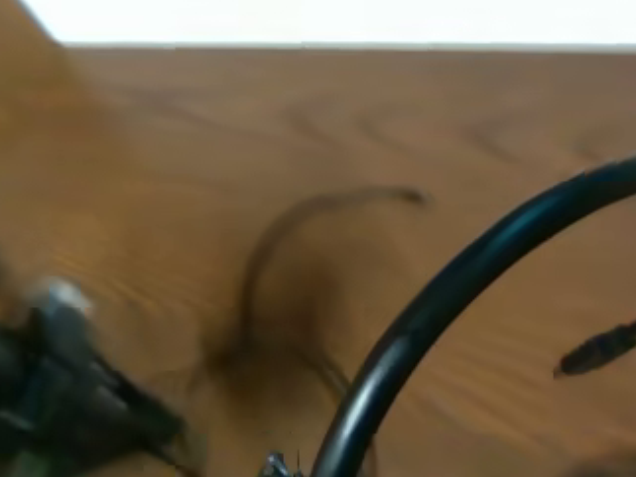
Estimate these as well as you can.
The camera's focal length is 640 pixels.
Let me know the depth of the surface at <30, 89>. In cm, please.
The picture puts the surface at <30, 89> at a depth of 93.5 cm.
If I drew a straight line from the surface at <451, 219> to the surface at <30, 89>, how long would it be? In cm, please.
The 3D distance between the surface at <451, 219> and the surface at <30, 89> comes to 70.3 cm.
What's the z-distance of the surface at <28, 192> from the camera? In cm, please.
Looking through the camera, the surface at <28, 192> is about 78.4 cm away.
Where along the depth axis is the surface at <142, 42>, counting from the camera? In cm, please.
The z-distance from the camera to the surface at <142, 42> is 87.6 cm.
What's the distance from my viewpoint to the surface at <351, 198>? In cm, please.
Seen from the camera, the surface at <351, 198> lies at a depth of 57.3 cm.
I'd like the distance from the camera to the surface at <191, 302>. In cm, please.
The surface at <191, 302> lies at roughly 57.4 cm from the camera.
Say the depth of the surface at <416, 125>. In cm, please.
Seen from the camera, the surface at <416, 125> lies at a depth of 59.3 cm.
